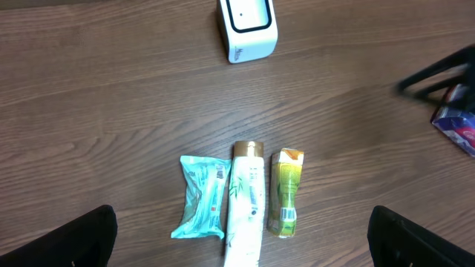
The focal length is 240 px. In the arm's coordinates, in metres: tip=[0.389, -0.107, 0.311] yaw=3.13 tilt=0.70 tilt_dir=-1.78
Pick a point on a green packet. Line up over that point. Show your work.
Green packet: pixel (287, 159)
Going straight down, the gripper lands at: (207, 196)
Gap right in the image ≈ 0.121 m
Gap up in the image ≈ 0.059 m
Image right, in the arm's axes = (cos(yaw), sin(yaw)) = (cos(3.13), sin(3.13)) = (-1.000, 0.012)
Image up, in the arm's axes = (-sin(yaw), cos(yaw)) = (-0.012, -1.000)
Move = gap right × image right + gap up × image up = 0.121 × (-1.000, 0.012) + 0.059 × (-0.012, -1.000) = (-0.122, -0.058) m
Target = tip + move = (0.389, -0.107) + (-0.122, -0.058) = (0.267, -0.165) m
Distance to move = √((-0.122)² + (-0.058)²) = 0.135 m
Lined up before the move (within 0.02 m)? 0.135 ≥ 0.02, so no
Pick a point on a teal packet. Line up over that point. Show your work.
Teal packet: pixel (205, 170)
Going straight down, the gripper lands at: (207, 196)
Gap right in the image ≈ -0.004 m
Gap up in the image ≈ 0.041 m
Image right, in the arm's axes = (cos(yaw), sin(yaw)) = (cos(3.13), sin(3.13)) = (-1.000, 0.012)
Image up, in the arm's axes = (-sin(yaw), cos(yaw)) = (-0.012, -1.000)
Move = gap right × image right + gap up × image up = -0.004 × (-1.000, 0.012) + 0.041 × (-0.012, -1.000) = (0.004, -0.041) m
Target = tip + move = (0.389, -0.107) + (0.004, -0.041) = (0.393, -0.148) m
Distance to move = √(0.004² + (-0.041)²) = 0.041 m
Lined up before the move (within 0.02 m)? 0.041 ≥ 0.02, so no
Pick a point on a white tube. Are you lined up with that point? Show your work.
White tube: pixel (246, 200)
Going straight down, the gripper lands at: (207, 196)
Gap right in the image ≈ 0.060 m
Gap up in the image ≈ -0.005 m
Image right, in the arm's axes = (cos(yaw), sin(yaw)) = (cos(3.13), sin(3.13)) = (-1.000, 0.012)
Image up, in the arm's axes = (-sin(yaw), cos(yaw)) = (-0.012, -1.000)
Move = gap right × image right + gap up × image up = 0.060 × (-1.000, 0.012) + (-0.005) × (-0.012, -1.000) = (-0.060, 0.006) m
Target = tip + move = (0.389, -0.107) + (-0.060, 0.006) = (0.329, -0.101) m
Distance to move = √((-0.060)² + 0.006²) = 0.060 m
Lined up (within 0.02 m)? 0.060 ≥ 0.02, so no
